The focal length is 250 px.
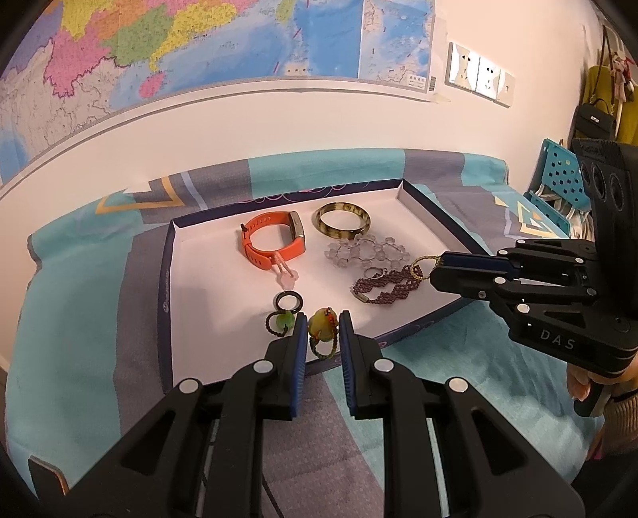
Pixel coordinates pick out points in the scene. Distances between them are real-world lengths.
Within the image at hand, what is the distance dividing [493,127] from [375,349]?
60.1 cm

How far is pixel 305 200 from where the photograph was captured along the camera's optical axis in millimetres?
278

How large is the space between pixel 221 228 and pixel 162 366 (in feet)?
0.547

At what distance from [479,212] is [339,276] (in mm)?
268

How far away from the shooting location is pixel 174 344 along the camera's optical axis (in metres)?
0.146

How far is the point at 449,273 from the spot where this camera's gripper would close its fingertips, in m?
0.086

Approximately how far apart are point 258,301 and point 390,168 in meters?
0.304

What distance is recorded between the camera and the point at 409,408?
5.7cm

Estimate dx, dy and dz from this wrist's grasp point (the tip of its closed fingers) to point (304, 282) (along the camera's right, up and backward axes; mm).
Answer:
(-14, 13, -82)

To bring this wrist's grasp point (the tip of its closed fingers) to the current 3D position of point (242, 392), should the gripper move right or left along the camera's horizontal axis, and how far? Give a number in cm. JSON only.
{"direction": "left", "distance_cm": 2.4}

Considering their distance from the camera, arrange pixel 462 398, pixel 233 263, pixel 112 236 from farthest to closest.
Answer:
pixel 112 236, pixel 233 263, pixel 462 398

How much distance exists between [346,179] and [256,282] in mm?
224

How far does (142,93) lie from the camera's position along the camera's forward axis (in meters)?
0.187

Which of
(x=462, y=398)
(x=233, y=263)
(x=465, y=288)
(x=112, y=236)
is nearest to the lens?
(x=462, y=398)

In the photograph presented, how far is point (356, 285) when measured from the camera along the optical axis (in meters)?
0.210

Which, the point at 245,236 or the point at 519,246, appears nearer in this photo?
the point at 519,246

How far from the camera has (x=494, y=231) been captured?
0.291 meters

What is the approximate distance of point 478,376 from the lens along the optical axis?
150 millimetres

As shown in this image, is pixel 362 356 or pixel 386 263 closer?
pixel 362 356

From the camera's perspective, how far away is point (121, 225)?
0.262 m

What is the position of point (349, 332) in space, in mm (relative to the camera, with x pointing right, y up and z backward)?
(12, -32, -100)

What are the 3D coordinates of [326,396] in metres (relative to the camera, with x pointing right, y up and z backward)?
(0.003, -0.093, -0.145)

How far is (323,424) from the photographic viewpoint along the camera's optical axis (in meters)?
0.130

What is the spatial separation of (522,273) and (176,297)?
274 mm

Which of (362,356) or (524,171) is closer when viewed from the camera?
(362,356)

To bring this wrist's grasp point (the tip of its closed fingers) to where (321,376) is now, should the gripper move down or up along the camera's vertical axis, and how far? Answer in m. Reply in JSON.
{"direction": "down", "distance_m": 0.048}

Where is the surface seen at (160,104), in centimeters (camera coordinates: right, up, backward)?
(-19.8, 18.9, -21.0)
